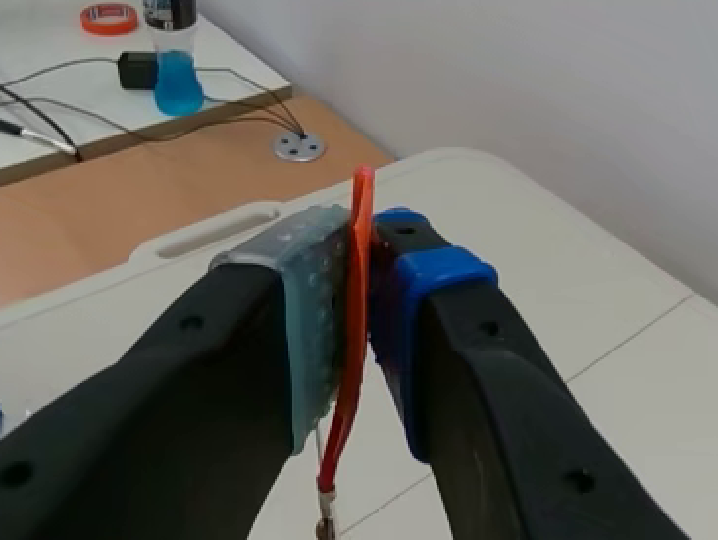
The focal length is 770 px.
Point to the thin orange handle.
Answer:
[358, 228]

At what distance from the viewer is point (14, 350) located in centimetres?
52.0

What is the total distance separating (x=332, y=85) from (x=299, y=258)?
1.08m

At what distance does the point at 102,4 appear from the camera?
137.4 cm

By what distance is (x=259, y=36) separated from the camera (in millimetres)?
1263

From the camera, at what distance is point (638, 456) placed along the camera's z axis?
0.48 meters

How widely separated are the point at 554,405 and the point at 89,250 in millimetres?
908

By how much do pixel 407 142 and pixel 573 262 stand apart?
0.48 meters

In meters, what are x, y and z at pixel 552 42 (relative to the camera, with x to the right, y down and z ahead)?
(0.202, -0.238, 0.773)

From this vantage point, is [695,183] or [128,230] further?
[128,230]

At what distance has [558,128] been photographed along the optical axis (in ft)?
2.68

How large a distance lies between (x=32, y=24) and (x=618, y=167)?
1.02 metres

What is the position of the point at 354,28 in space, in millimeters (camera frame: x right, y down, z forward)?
(-6, -333, 1047)

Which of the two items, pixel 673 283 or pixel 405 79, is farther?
pixel 405 79

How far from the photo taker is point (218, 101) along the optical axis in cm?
115.6

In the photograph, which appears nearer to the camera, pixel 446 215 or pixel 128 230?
pixel 446 215

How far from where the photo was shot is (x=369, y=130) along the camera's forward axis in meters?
1.12

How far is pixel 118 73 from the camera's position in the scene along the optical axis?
3.815 feet
